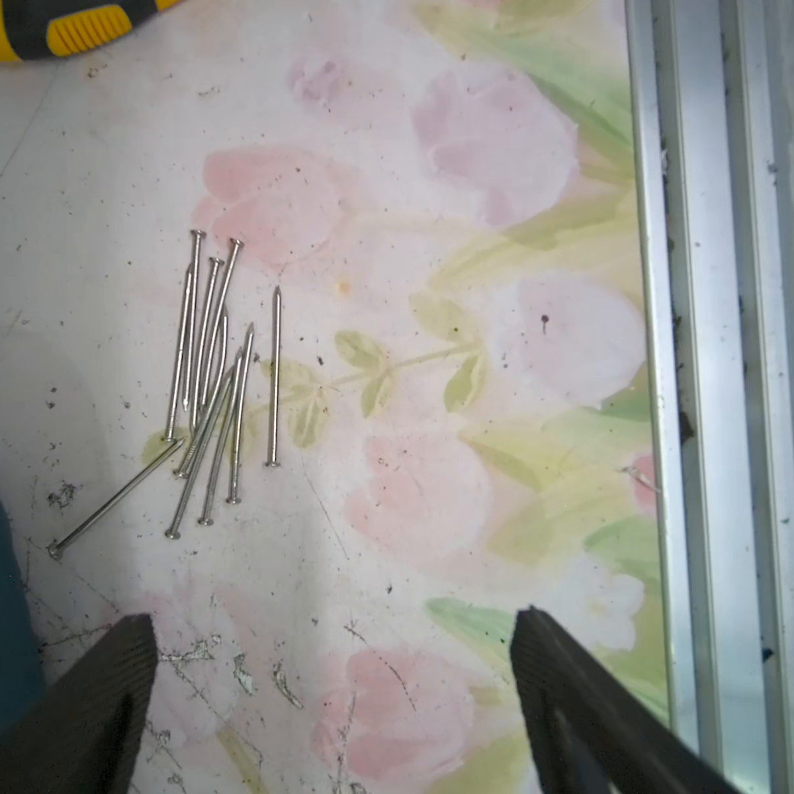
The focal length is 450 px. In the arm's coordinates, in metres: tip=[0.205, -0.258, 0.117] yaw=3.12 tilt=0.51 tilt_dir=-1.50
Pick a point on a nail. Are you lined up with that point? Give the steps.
Nail: at (57, 547)
Spot straight below the gripper: (345, 515)
Gap right in the picture ≈ -0.127 m
Gap up in the picture ≈ -0.012 m
Picture right, in the arm's axes = (cos(yaw), sin(yaw)) = (cos(3.12), sin(3.12)) = (-1.000, 0.022)
Picture up, in the arm's axes = (-sin(yaw), cos(yaw)) = (-0.022, -1.000)
Move = gap right × picture right + gap up × picture up = -0.127 × (-1.000, 0.022) + (-0.012) × (-0.022, -1.000) = (0.127, 0.009) m
Goal = tip + move = (0.205, -0.258) + (0.127, 0.009) = (0.332, -0.249) m
Length of the move = √(0.127² + 0.009²) = 0.127 m
Lined up (within 0.02 m)? 0.127 ≥ 0.02, so no
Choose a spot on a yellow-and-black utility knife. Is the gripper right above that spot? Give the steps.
Yellow-and-black utility knife: at (4, 28)
Spot straight below the gripper: (345, 515)
Gap right in the picture ≈ -0.138 m
Gap up in the picture ≈ 0.192 m
Picture right, in the arm's axes = (cos(yaw), sin(yaw)) = (cos(3.12), sin(3.12)) = (-1.000, 0.022)
Picture up, in the arm's axes = (-sin(yaw), cos(yaw)) = (-0.022, -1.000)
Move = gap right × picture right + gap up × picture up = -0.138 × (-1.000, 0.022) + 0.192 × (-0.022, -1.000) = (0.134, -0.195) m
Goal = tip + move = (0.205, -0.258) + (0.134, -0.195) = (0.339, -0.453) m
Length of the move = √(0.134² + (-0.195)²) = 0.237 m
Lined up (within 0.02 m)? 0.237 ≥ 0.02, so no
